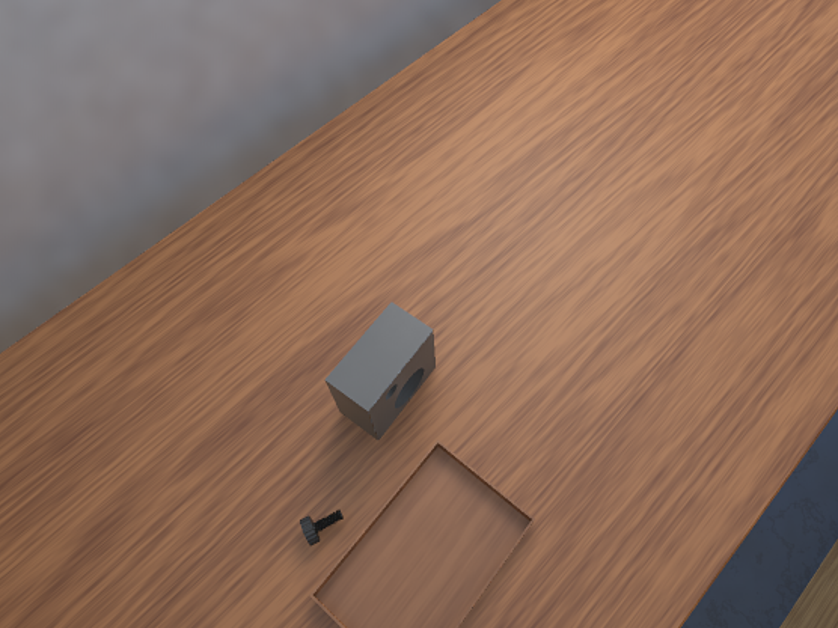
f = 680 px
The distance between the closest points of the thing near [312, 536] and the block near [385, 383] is 7 cm.
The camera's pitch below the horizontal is 64 degrees.
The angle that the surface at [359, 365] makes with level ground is 0 degrees.
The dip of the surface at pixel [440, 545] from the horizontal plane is 0 degrees.
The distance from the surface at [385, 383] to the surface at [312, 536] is 15 cm.
